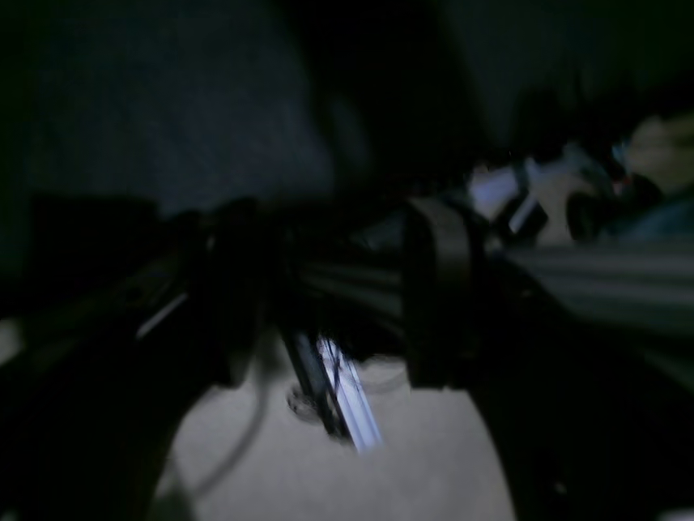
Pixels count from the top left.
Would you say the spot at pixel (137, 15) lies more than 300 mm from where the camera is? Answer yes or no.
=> no
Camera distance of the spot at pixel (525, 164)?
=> 229 mm
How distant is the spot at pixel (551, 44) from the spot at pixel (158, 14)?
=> 190 mm
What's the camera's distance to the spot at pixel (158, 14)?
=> 177 mm
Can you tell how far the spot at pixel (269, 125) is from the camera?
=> 191 mm
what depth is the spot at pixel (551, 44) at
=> 229 mm
